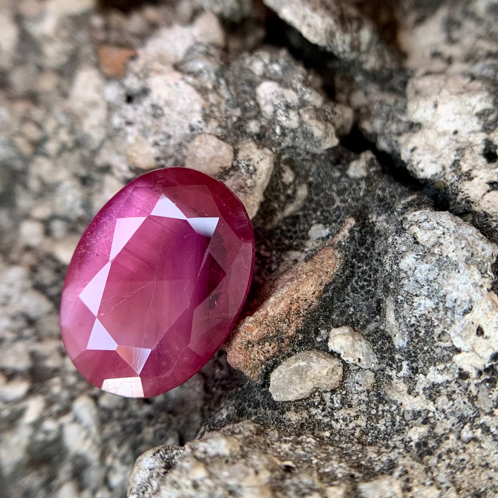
**Question:** Can you estimate how wide the faceted gemstone at (156, 283) actually is? Use millimeters. Format: JSON
**Answer:** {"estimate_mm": 8}

